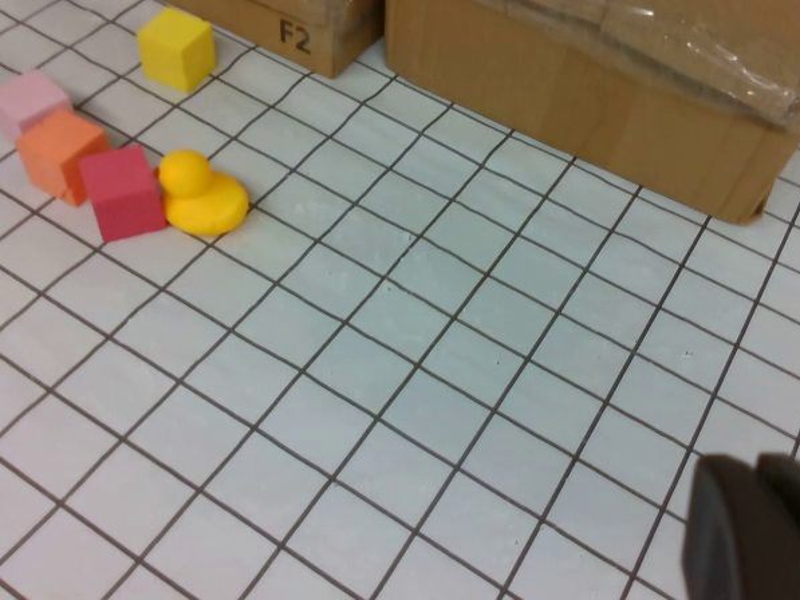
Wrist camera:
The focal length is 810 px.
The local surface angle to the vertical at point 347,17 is 0°.
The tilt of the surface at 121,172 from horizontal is 3°.
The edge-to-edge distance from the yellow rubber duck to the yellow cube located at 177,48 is 9.6 centimeters.
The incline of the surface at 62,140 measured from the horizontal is 3°.
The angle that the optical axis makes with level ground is 53°.
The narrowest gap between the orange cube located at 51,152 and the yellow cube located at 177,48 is 8.1 centimeters.
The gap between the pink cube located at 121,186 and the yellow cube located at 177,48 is 8.9 centimeters.
